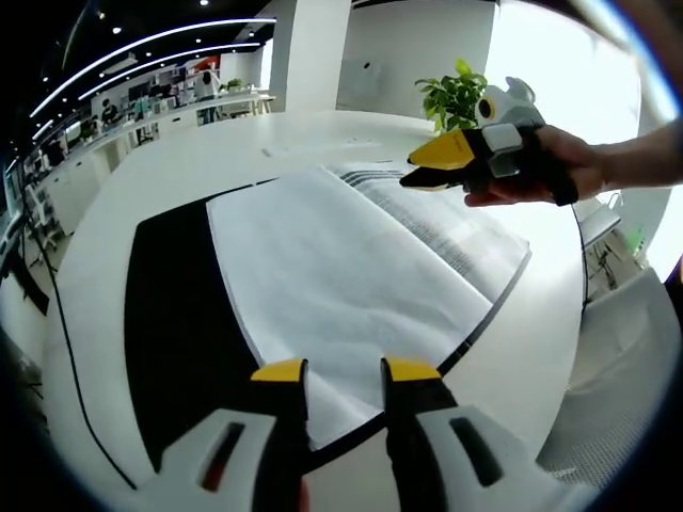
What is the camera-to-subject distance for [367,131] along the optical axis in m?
0.63

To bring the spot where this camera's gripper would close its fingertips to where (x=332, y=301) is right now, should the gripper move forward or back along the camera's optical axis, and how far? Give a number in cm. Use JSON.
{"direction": "forward", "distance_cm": 5.2}

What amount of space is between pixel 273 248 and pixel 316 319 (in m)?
0.09

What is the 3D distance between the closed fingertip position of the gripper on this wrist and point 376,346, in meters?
0.03

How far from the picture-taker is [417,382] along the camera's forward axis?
8.1 cm

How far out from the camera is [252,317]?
15.0cm

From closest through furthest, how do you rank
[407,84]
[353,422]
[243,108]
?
[353,422]
[407,84]
[243,108]

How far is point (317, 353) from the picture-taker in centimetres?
13.7

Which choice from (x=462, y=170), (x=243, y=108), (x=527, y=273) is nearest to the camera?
(x=462, y=170)

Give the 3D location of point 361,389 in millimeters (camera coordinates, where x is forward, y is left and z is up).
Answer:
(121, -10, -83)

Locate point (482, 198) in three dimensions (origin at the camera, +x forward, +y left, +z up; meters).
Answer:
(0.182, -0.133, 0.055)

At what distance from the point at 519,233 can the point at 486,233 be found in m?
0.12

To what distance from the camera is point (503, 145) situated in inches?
5.09

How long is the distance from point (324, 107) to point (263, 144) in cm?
269.9

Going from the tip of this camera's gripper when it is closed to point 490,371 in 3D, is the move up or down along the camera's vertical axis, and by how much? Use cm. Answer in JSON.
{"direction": "down", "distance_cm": 3.4}

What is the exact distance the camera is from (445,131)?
2.233 ft

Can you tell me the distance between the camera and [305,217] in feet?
0.79

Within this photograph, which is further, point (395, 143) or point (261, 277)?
point (395, 143)

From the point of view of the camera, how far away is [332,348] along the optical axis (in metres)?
0.14

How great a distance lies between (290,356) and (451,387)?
0.377 ft

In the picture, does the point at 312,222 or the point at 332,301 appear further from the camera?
the point at 312,222

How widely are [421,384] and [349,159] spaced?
40.6cm

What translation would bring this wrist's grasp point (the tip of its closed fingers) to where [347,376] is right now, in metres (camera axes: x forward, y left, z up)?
(0.012, 0.002, -0.017)

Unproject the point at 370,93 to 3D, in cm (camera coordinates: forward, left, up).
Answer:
(257.5, -37.2, 230.5)

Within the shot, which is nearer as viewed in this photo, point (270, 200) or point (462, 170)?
point (462, 170)

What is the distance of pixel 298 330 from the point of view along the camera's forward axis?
5.82 inches

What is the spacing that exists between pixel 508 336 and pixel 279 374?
19.6 cm
